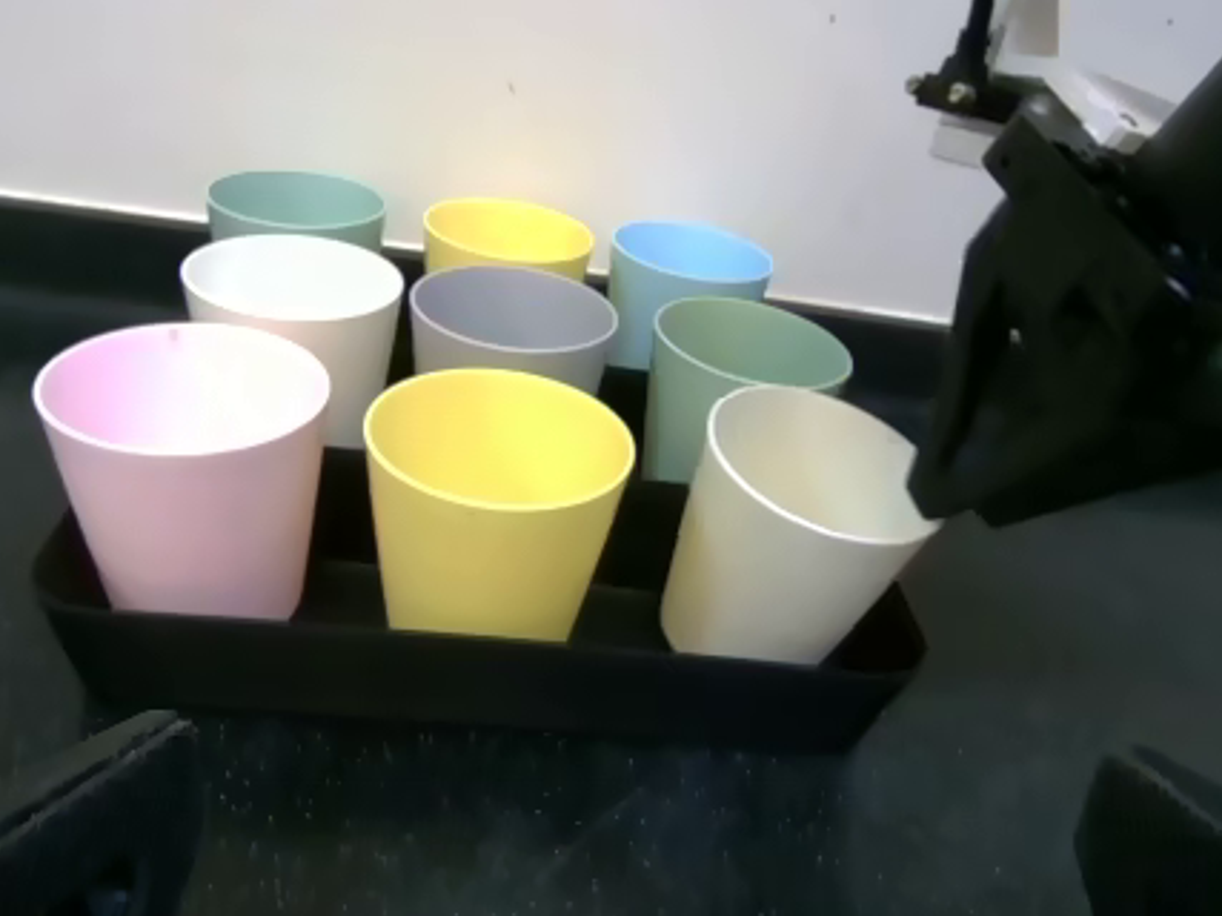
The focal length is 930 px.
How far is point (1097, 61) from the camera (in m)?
0.451
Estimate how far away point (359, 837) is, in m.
0.253
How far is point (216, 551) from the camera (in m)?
0.259
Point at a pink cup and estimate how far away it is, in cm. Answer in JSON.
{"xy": [187, 459], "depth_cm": 23.4}
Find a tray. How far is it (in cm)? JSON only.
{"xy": [473, 674], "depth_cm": 27.5}
